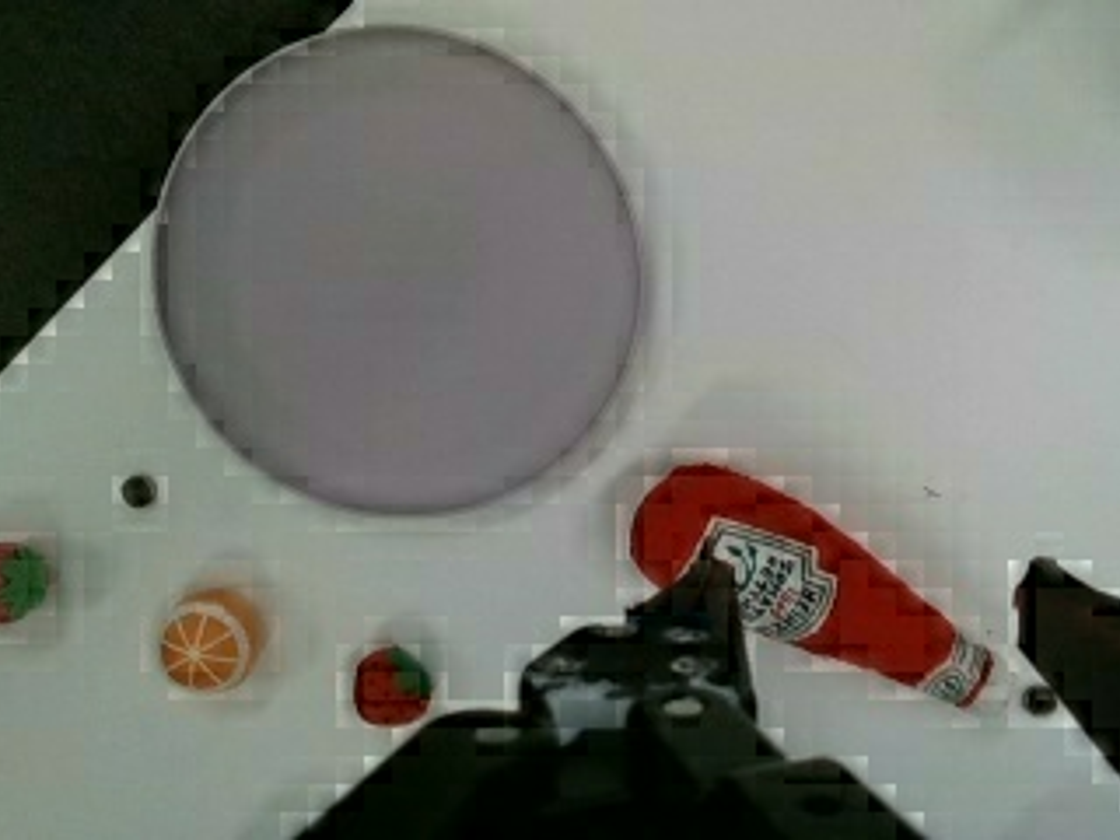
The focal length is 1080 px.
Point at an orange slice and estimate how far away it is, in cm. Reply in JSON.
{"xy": [211, 631], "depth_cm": 53.5}
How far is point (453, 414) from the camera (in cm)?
55.3
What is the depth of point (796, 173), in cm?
55.8
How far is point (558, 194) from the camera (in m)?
0.54
